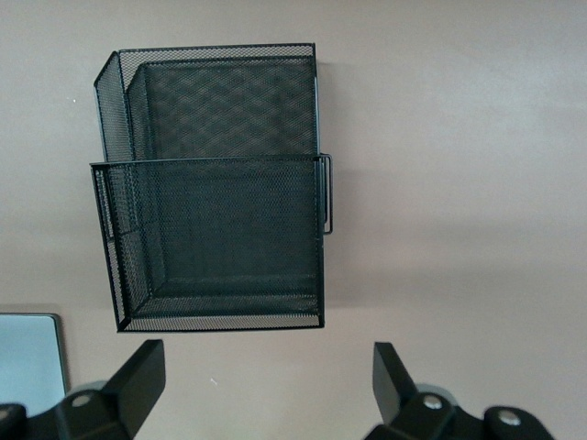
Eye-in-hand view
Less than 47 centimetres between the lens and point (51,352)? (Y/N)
N
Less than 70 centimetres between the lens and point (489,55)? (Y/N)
Y
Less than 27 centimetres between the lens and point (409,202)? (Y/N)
N
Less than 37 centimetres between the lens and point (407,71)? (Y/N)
N
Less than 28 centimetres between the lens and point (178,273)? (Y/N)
N
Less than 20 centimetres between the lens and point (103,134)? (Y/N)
N
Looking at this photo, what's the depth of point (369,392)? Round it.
60 centimetres
